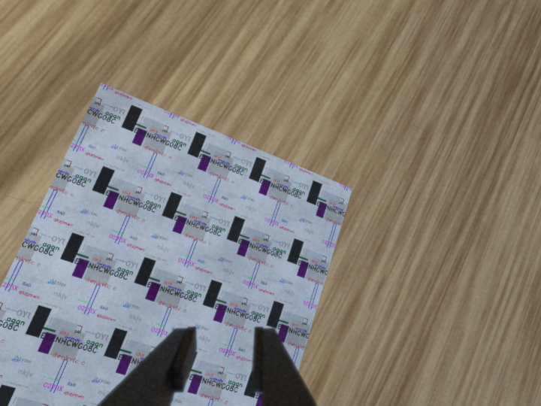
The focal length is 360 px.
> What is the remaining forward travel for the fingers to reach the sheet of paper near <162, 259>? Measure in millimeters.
159 mm
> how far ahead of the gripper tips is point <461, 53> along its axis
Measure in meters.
0.286 m
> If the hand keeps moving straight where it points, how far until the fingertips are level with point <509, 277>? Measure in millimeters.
220 mm
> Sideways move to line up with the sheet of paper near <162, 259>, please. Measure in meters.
left: 0.064 m
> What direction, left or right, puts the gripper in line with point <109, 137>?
left
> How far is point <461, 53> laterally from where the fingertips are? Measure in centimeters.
right: 20.1 cm
